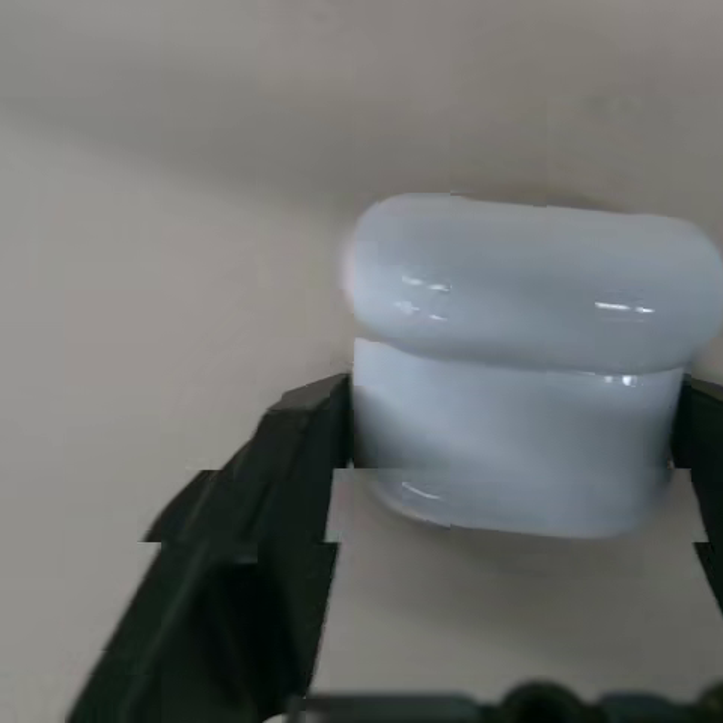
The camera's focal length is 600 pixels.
the white case width (cm): 4.9
